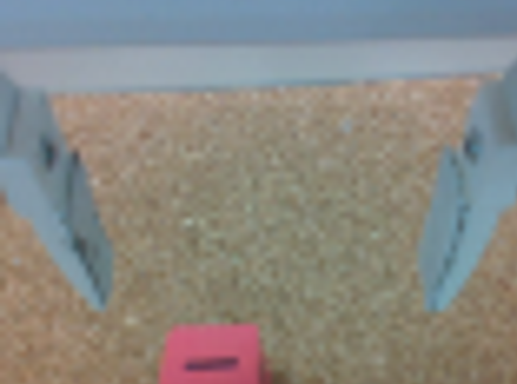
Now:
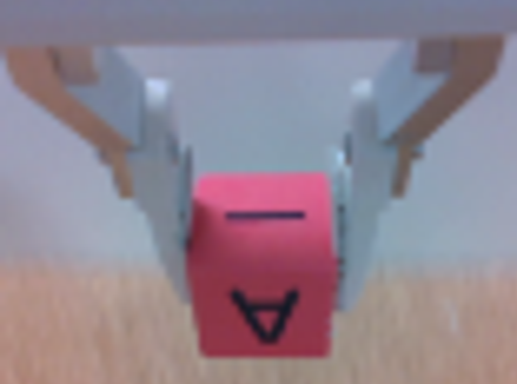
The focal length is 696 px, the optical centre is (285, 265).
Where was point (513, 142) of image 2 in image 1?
out of view
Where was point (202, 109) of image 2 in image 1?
out of view
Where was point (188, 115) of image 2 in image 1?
out of view
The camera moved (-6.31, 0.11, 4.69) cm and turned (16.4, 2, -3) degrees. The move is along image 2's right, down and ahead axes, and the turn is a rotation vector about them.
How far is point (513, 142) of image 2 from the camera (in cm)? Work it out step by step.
In image 1: out of view, so can't triangulate
Depth by eye: about 34.9 cm
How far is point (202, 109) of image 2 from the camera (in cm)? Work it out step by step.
In image 1: out of view, so can't triangulate
Depth by eye: about 35.8 cm
